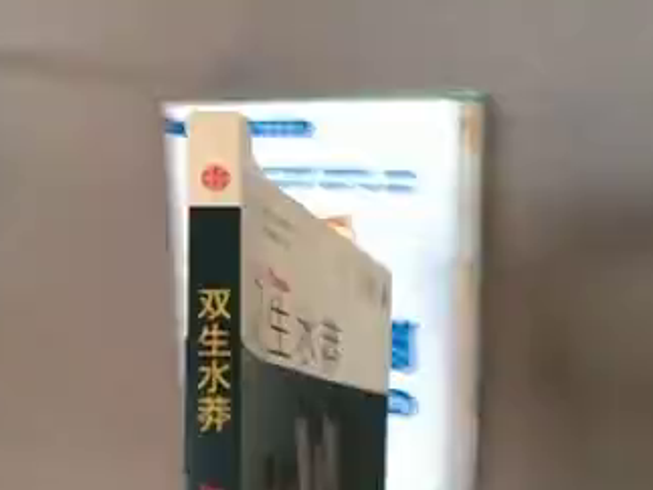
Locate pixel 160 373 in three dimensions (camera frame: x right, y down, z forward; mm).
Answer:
(-120, 93, 552)

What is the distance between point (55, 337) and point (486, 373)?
13.28 inches

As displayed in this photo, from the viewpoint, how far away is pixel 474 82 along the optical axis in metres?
0.420

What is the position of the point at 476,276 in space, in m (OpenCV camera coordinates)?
(0.079, 0.018, 0.427)

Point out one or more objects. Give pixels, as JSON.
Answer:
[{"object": "book", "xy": [273, 438]}]

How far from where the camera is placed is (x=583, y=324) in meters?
0.415

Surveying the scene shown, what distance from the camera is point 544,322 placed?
1.390ft

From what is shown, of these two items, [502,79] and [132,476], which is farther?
[132,476]

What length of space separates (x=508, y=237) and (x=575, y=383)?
8.5 centimetres

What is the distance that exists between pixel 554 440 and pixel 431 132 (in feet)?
0.601

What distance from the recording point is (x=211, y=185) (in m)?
0.140

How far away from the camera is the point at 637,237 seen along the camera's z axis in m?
0.397

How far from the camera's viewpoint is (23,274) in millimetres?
598

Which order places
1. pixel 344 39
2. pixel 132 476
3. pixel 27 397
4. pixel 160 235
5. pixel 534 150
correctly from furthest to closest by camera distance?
pixel 27 397
pixel 132 476
pixel 160 235
pixel 344 39
pixel 534 150

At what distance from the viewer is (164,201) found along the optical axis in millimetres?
524

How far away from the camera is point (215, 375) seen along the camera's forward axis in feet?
0.432

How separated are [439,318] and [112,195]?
26.2 cm

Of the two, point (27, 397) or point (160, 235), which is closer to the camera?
point (160, 235)
